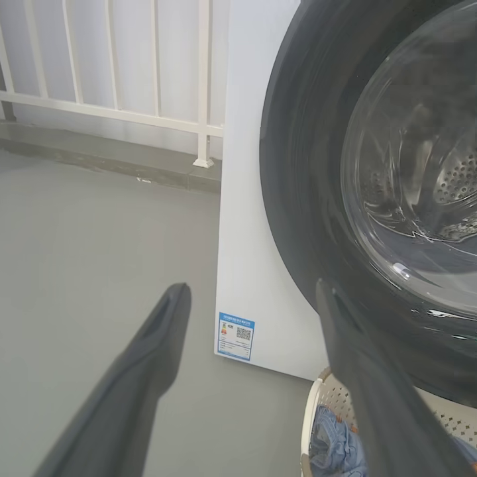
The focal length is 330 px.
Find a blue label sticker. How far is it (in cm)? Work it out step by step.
Position in the image: (236, 336)
Endpoints: (216, 334), (253, 339)
Size in pixels = sqrt((253 - 216)^2 + (339 - 334)^2) = 37 px
Physical size: about 7.1 cm
Distance from the camera = focal length * physical size / size in pixels = 330 * 7.1 / 37 = 63.3 cm
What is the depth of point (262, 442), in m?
0.533
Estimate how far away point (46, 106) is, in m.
1.492
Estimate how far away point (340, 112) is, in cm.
38.0
